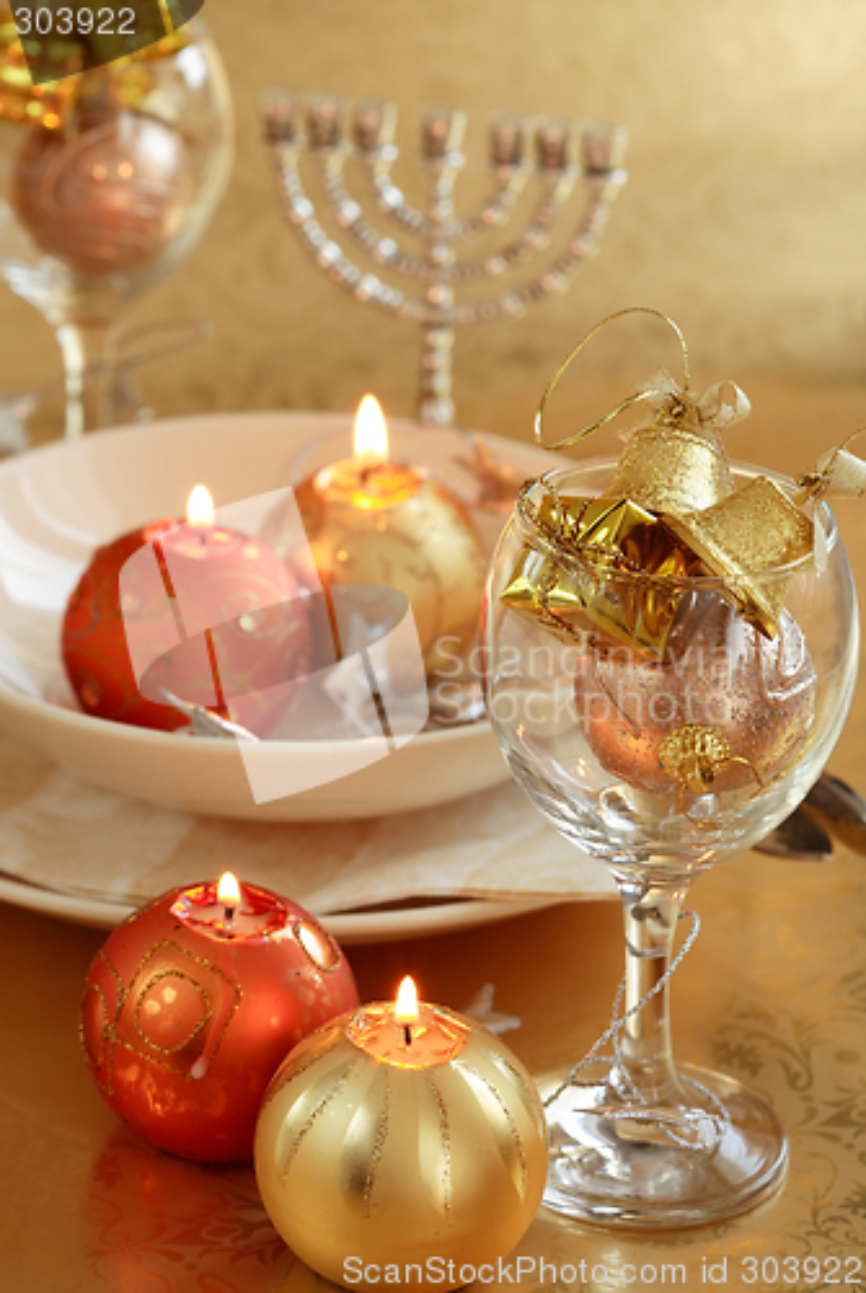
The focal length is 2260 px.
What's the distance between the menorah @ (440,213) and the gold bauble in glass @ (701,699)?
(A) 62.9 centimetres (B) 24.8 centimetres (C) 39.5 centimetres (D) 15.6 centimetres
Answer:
A
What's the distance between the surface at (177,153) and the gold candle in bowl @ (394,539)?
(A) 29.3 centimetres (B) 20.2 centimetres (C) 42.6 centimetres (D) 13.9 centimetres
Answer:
A
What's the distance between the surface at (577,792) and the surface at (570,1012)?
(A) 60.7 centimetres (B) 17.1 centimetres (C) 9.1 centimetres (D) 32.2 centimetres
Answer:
C
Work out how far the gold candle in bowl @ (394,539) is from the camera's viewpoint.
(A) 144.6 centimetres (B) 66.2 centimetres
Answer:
B
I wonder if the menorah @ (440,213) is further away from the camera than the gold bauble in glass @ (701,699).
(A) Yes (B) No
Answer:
A
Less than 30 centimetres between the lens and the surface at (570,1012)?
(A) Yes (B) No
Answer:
B
